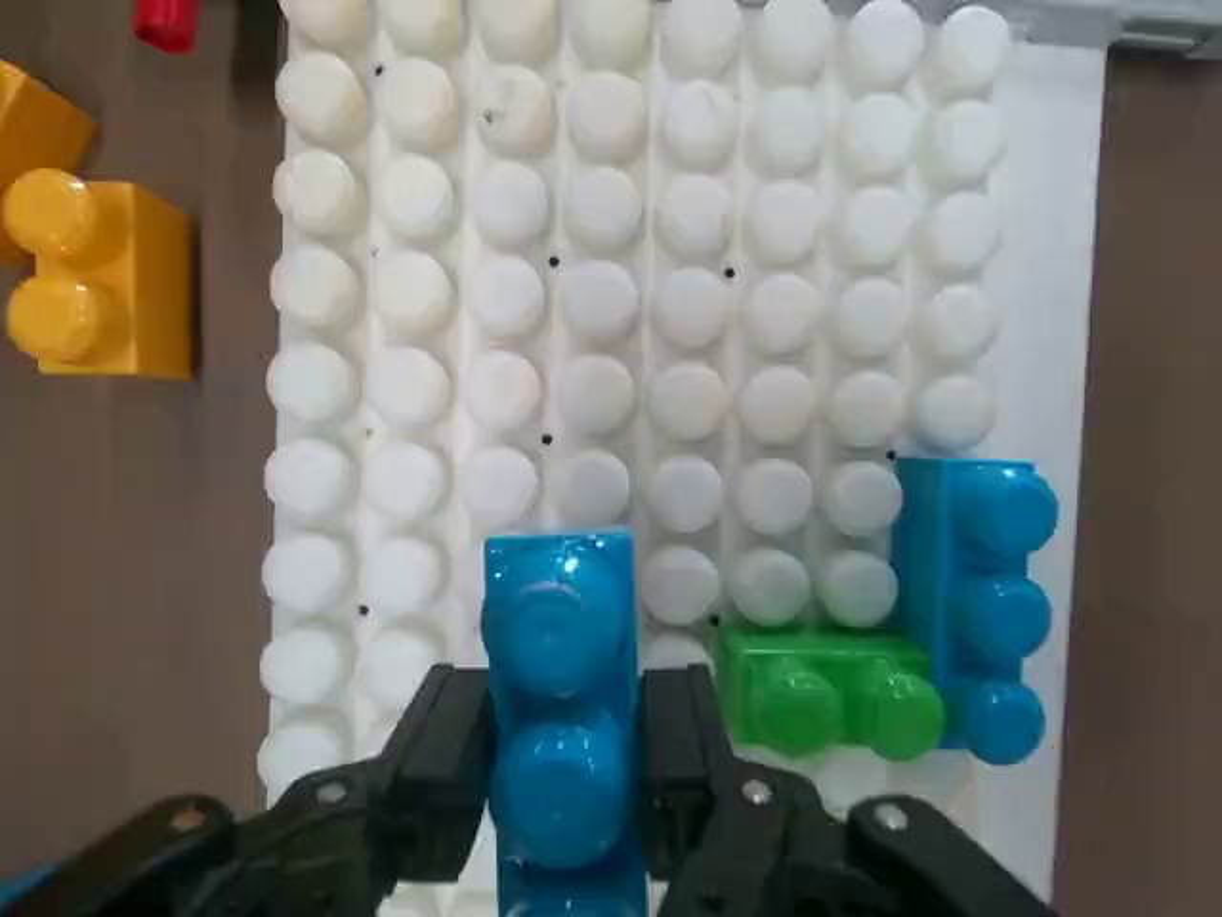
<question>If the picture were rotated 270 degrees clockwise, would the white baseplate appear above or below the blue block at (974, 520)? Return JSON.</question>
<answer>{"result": "below"}</answer>
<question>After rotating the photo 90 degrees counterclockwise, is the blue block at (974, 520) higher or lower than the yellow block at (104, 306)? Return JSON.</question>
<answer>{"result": "higher"}</answer>
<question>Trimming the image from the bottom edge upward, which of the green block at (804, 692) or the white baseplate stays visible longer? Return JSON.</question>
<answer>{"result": "the white baseplate"}</answer>
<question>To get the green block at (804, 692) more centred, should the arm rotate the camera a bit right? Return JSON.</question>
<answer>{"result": "yes"}</answer>
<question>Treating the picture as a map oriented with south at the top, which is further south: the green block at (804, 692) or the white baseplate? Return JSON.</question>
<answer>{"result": "the white baseplate"}</answer>
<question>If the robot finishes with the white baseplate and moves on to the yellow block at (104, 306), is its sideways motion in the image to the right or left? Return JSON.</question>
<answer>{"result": "left"}</answer>
